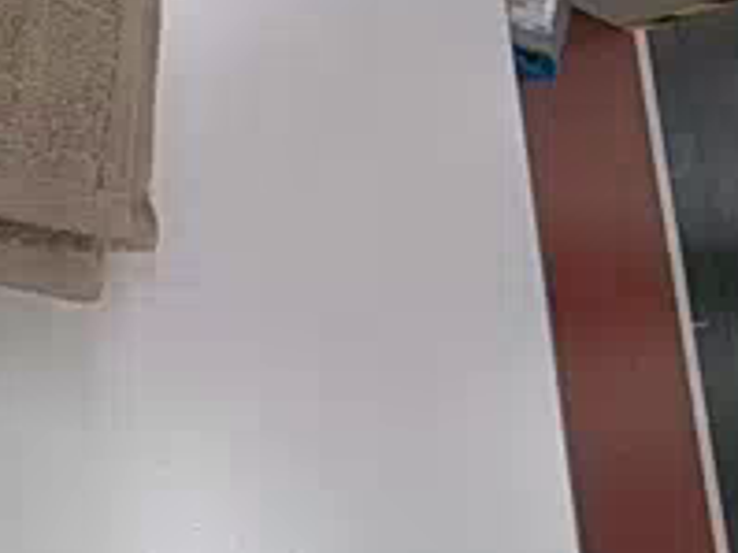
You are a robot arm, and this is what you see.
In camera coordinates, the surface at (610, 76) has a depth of 2.72 meters.
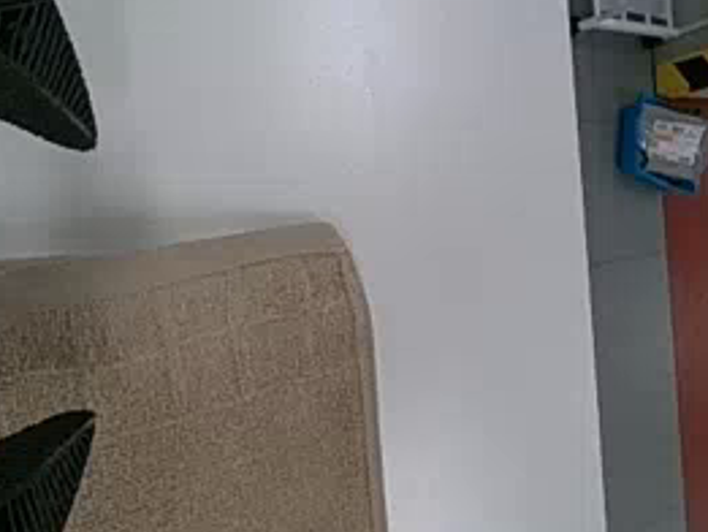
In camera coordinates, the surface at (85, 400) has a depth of 0.21 meters.
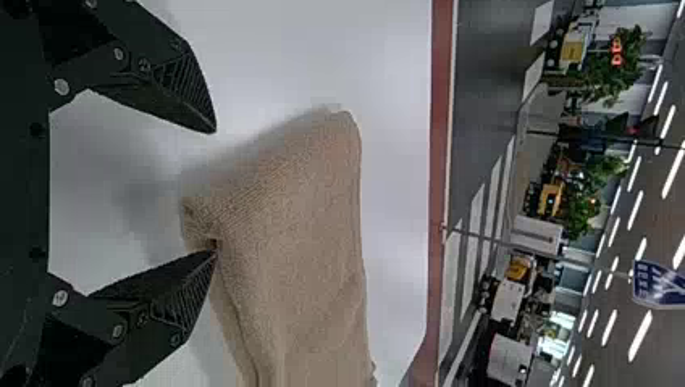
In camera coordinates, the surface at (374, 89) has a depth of 0.37 meters.
